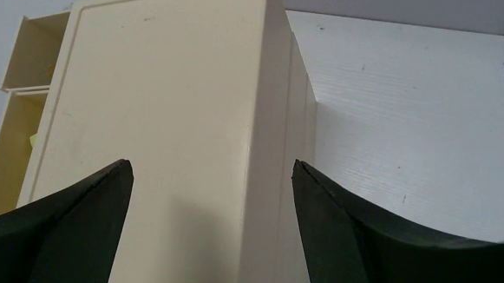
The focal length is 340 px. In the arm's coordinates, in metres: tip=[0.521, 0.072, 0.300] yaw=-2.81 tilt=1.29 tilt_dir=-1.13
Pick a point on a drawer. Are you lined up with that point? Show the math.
Drawer: at (3, 177)
Going straight down, the gripper lands at: (240, 185)
Error right in the picture ≈ -0.208 m
Error up in the picture ≈ 0.024 m
Picture right, in the arm's axes = (cos(yaw), sin(yaw)) = (cos(-2.81), sin(-2.81)) = (-0.946, -0.326)
Picture up, in the arm's axes = (-sin(yaw), cos(yaw)) = (0.326, -0.946)
Move = error right × picture right + error up × picture up = -0.208 × (-0.946, -0.326) + 0.024 × (0.326, -0.946) = (0.205, 0.045) m
New position = tip + move = (0.521, 0.072) + (0.205, 0.045) = (0.726, 0.117) m
Distance to move = √(0.205² + 0.045²) = 0.210 m
Lined up (within 0.02 m)? 0.210 ≥ 0.02, so no
